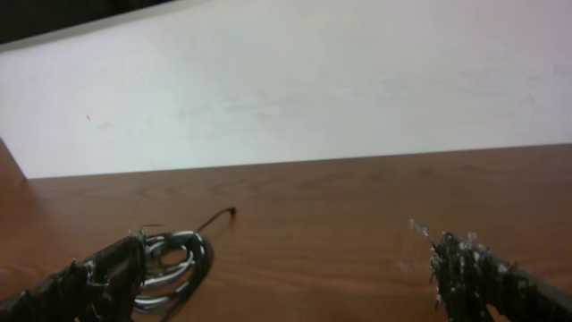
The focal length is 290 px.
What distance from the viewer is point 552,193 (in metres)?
0.419

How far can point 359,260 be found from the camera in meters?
0.374

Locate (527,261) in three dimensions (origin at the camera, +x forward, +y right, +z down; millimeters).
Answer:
(326, 278, 116)

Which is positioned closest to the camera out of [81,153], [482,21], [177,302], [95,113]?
[177,302]

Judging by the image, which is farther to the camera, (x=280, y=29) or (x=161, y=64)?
(x=161, y=64)

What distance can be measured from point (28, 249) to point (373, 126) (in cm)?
71.2

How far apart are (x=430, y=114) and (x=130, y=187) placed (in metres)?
0.699

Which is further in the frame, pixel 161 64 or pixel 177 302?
pixel 161 64

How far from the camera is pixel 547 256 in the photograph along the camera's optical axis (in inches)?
12.94

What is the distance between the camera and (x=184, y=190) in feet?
2.096

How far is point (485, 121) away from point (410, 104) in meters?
0.142

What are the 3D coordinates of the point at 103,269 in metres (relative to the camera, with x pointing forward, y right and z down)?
(0.073, -0.046, 0.028)

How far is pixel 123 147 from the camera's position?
0.768 metres

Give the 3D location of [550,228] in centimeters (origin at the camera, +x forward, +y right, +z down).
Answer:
(36.3, 33.7, 8.7)

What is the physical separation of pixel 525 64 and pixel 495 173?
0.639 ft

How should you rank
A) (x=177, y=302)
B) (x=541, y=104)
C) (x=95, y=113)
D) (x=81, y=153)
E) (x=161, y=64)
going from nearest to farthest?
(x=177, y=302) → (x=541, y=104) → (x=161, y=64) → (x=95, y=113) → (x=81, y=153)

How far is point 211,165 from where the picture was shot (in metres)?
0.732

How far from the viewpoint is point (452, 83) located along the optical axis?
53.0cm

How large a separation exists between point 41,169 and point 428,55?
109.0 cm

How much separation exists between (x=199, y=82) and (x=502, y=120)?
61.2cm

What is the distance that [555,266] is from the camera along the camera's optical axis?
0.314 metres

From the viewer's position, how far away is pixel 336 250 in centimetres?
39.8

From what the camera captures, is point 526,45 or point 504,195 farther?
point 526,45
